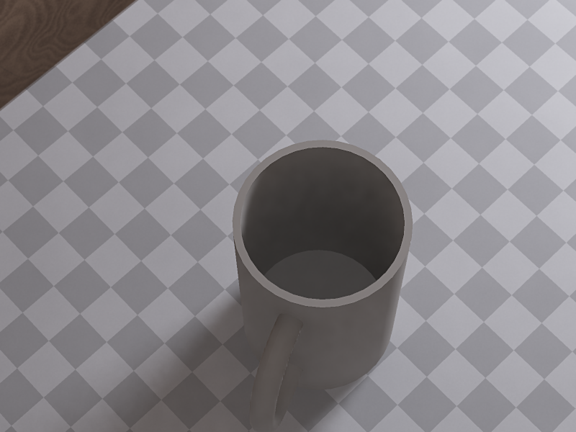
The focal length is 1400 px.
straight-line distance the point at 128,111 to the mug @ 318,250:
115 millimetres
Euclidean distance the point at 269,282 to the point at 247,80:
183 millimetres
shallower of the mug @ 318,250 and the point at 269,282:
The point at 269,282
the point at 360,358 camera depth:
581 millimetres
farther object (the point at 341,320 | the point at 128,111):
The point at 128,111
